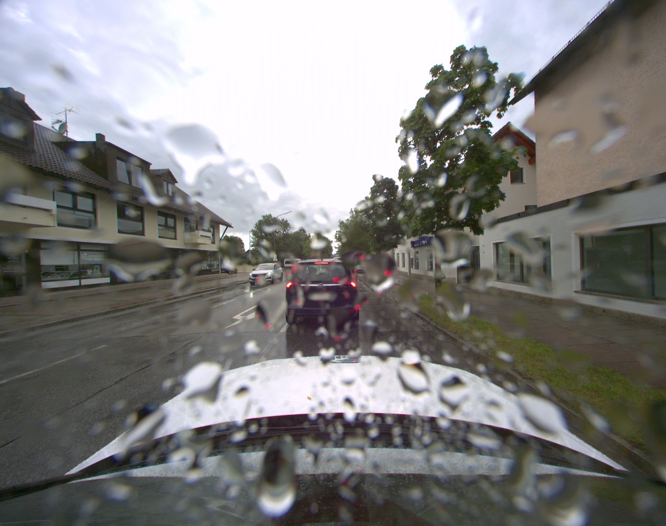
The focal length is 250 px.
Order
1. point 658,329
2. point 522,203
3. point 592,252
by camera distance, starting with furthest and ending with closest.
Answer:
point 522,203 → point 592,252 → point 658,329

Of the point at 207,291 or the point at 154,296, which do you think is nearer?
the point at 154,296

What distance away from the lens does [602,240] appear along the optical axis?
29.2 ft

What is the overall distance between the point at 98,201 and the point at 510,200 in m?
25.4

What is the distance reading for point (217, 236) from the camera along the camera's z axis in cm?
2921

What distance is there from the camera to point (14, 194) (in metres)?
11.4

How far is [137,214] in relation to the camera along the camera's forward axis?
1883cm

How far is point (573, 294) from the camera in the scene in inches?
266

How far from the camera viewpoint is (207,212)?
28700mm

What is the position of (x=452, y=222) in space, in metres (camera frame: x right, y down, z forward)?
(3.27, -1.10, 7.12)

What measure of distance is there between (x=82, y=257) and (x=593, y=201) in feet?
74.1

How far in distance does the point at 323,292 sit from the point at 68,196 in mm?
17151

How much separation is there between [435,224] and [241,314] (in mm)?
6256

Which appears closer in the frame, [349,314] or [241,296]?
[349,314]

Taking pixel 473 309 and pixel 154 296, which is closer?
pixel 473 309

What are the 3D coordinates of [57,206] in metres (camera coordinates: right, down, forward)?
(-13.20, -2.55, 11.74)

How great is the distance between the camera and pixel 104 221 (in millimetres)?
15486

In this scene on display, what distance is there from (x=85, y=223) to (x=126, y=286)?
417 centimetres

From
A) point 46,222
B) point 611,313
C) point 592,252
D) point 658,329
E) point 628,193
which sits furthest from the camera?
point 46,222

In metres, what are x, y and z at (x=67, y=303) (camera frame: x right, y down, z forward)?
(-11.50, 1.78, 10.59)

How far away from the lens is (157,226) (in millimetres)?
19847

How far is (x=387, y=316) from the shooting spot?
19036 mm

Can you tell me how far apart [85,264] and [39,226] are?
3.63 m
